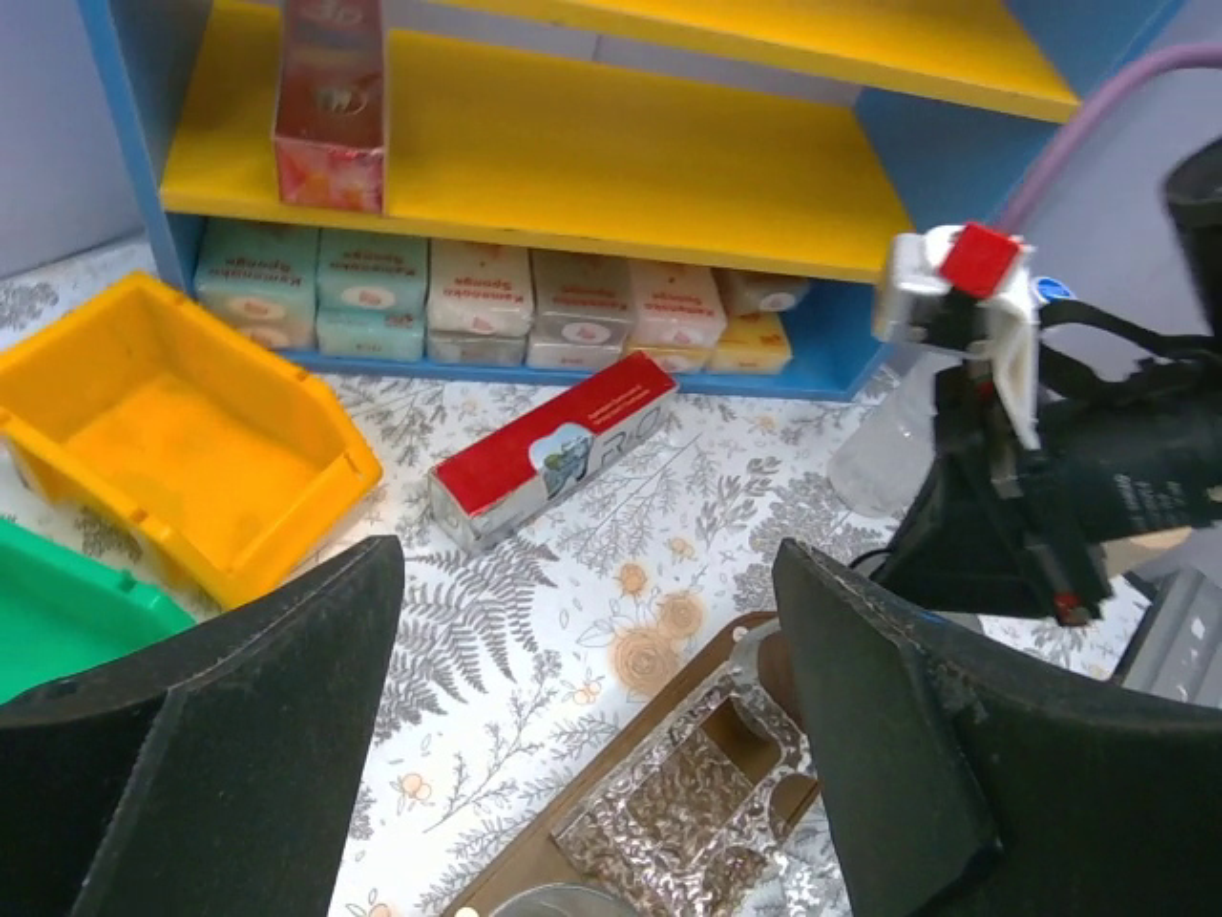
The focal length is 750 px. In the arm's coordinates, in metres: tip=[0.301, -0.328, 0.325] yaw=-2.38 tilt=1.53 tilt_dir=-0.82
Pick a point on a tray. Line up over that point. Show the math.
Tray: pixel (146, 415)
Spot straight below the gripper: (439, 841)
Error right in the image ≈ -0.216 m
Error up in the image ≈ 0.229 m
Image right, in the arm's axes = (cos(yaw), sin(yaw)) = (cos(-2.38), sin(-2.38)) = (-0.724, -0.690)
Image up, in the arm's axes = (-sin(yaw), cos(yaw)) = (0.690, -0.724)
Move = error right × image right + error up × image up = -0.216 × (-0.724, -0.690) + 0.229 × (0.690, -0.724) = (0.314, -0.017) m
New position = tip + move = (0.301, -0.328) + (0.314, -0.017) = (0.615, -0.345) m
Distance to move = √(0.314² + (-0.017)²) = 0.314 m
Already lined up (within 0.02 m)? 0.314 ≥ 0.02, so no
